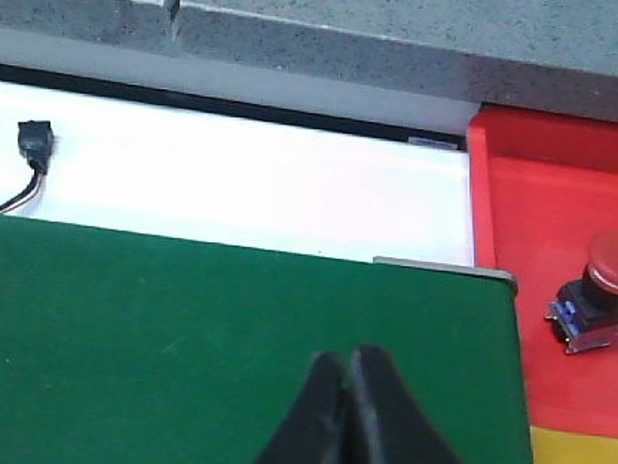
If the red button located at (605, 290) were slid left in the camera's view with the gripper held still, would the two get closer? yes
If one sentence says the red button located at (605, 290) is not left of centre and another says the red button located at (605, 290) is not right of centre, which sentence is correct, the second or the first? the first
